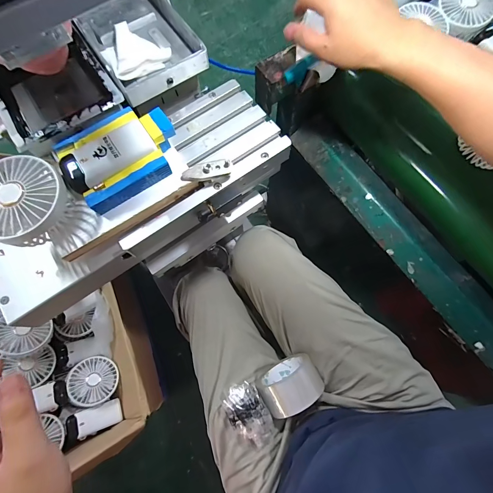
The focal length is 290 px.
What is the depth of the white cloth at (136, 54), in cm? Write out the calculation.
Edge pixels: (114, 25), (171, 57)
Real span ≈ 8.0 cm
Apparent span = √((171 − 114)² + (57 − 25)²) = 65 px
Depth = focal length × real span ÷ apparent span = 290 × 8.0 ÷ 65 = 35.7 cm
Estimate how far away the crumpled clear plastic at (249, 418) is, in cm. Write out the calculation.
Edge pixels: (232, 386), (265, 445)
Real span ≈ 10.2 cm
Apparent span = √((265 − 232)² + (445 − 386)²) = 68 px
Depth = focal length × real span ÷ apparent span = 290 × 10.2 ÷ 68 = 43.5 cm
